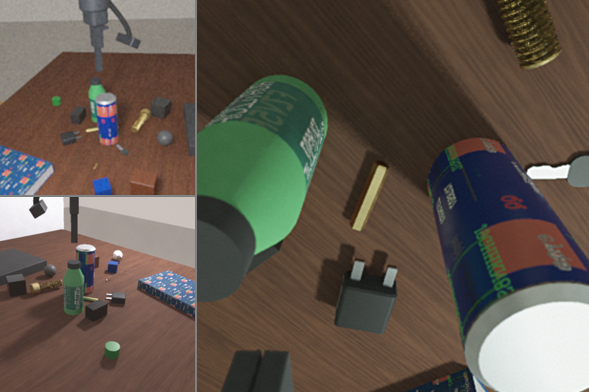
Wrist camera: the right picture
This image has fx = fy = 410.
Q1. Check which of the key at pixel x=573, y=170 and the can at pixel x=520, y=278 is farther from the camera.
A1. key

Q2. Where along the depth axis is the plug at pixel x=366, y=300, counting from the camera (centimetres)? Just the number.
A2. 26.9

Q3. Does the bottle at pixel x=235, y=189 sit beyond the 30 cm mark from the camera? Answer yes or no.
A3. no

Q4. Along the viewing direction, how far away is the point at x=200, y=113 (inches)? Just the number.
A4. 9.0

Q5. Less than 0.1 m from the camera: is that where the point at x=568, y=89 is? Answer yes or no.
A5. no

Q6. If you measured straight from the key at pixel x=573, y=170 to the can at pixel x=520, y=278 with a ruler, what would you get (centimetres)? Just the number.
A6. 14.1

